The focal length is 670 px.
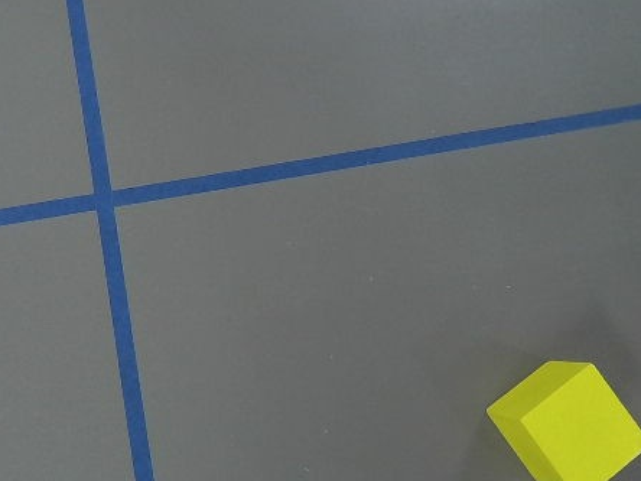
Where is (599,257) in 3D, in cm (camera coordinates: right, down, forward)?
(17.0, 1.0, 41.8)

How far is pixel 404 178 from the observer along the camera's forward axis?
411mm

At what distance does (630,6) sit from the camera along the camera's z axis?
0.45m

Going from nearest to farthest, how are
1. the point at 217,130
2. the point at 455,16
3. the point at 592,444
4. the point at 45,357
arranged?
1. the point at 592,444
2. the point at 45,357
3. the point at 217,130
4. the point at 455,16

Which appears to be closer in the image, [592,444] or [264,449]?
[592,444]

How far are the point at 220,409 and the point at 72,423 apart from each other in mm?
81

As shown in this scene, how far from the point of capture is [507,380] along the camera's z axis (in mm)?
400

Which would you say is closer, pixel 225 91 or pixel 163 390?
pixel 163 390

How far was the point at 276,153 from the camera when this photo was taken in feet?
1.32

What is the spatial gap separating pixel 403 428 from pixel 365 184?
14.4 cm

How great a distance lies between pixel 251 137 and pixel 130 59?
0.289 feet

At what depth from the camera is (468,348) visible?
40.0 centimetres

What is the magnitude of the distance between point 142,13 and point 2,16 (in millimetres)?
84

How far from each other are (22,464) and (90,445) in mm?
37

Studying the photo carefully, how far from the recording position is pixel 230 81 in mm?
407

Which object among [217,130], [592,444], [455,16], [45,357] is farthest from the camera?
[455,16]

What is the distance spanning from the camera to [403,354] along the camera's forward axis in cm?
39.4

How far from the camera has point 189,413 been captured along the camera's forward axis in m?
0.38

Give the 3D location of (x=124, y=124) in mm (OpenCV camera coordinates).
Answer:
(-117, -69, 395)

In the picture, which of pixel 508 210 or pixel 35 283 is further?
pixel 508 210

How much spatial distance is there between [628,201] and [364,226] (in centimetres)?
16.7

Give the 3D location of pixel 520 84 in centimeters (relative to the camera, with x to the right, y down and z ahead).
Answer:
(12.6, -9.9, 42.9)

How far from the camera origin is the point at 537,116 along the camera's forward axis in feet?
1.40
